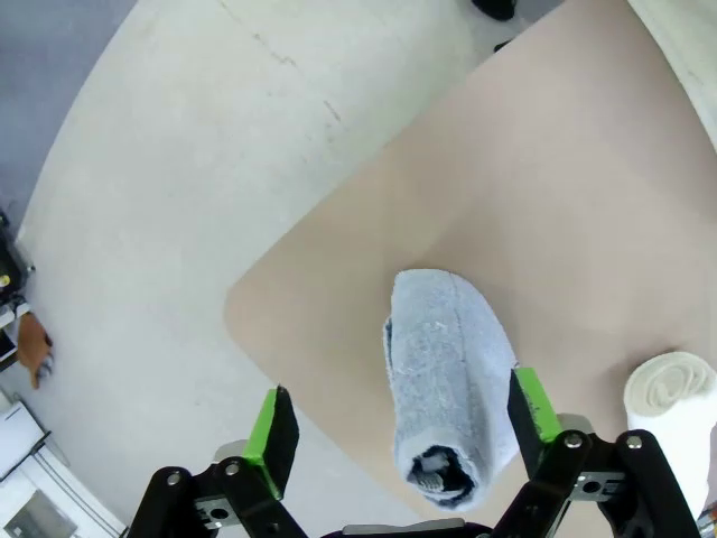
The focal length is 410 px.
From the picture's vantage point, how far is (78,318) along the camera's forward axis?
5.540 ft

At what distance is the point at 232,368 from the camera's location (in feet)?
4.99

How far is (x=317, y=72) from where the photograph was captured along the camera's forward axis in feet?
3.48

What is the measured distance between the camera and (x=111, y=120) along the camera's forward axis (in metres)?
1.26

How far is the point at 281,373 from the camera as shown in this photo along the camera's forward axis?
0.36 m

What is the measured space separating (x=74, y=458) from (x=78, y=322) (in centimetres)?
151.4

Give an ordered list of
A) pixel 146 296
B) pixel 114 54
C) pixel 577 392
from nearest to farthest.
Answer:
pixel 577 392 → pixel 114 54 → pixel 146 296

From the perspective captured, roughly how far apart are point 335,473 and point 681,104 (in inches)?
69.50

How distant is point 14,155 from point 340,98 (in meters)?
1.73

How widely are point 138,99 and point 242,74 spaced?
0.44 metres

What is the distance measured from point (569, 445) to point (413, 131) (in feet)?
0.74

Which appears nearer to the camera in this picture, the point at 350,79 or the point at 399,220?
the point at 399,220

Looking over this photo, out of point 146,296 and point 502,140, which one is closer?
point 502,140

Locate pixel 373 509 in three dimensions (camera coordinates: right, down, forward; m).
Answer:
(0.082, 1.100, 1.671)

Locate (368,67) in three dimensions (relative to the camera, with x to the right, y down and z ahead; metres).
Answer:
(0.033, -0.569, 1.029)

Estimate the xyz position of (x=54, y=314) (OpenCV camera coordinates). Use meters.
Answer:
(-1.617, 0.222, 1.747)

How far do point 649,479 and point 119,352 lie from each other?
2034mm

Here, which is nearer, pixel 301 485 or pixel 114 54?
pixel 114 54

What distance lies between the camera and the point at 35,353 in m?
1.92

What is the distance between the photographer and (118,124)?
1.26 meters

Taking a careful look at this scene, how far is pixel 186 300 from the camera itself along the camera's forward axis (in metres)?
1.46

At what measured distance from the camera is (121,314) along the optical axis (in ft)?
5.19

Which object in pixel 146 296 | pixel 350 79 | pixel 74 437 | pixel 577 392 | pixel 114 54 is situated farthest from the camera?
pixel 74 437
